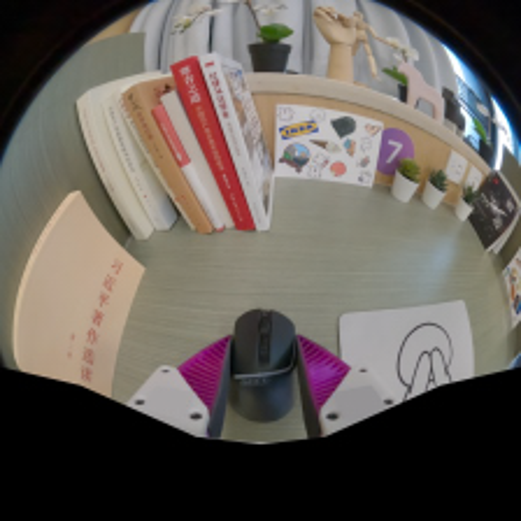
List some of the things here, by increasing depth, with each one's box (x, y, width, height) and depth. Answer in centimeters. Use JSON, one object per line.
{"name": "white book", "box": [200, 53, 72, 177], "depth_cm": 15.8}
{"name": "red book", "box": [170, 56, 86, 174], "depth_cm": 16.8}
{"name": "white book", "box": [102, 91, 75, 139], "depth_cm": 22.3}
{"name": "white book", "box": [160, 91, 75, 137], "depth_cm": 24.4}
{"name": "small potted plant", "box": [391, 158, 30, 44], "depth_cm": 30.4}
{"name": "sticker sheet", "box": [274, 105, 110, 81], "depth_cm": 32.0}

